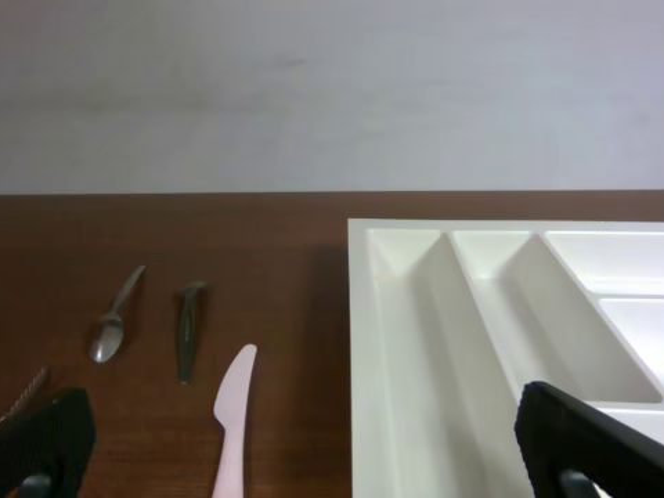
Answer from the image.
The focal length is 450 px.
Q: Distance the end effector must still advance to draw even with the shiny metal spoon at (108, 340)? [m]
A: About 0.216m along the axis.
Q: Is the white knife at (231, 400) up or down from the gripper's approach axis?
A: In the gripper frame, the vertical direction toward the white knife at (231, 400) is down.
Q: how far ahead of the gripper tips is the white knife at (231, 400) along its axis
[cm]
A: Estimated 16.1cm.
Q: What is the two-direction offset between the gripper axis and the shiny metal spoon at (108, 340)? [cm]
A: To center the shiny metal spoon at (108, 340) on the tool axis, the gripper moves 15.9cm to the left and 14.9cm down.
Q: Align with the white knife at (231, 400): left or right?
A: Confirmed: left.
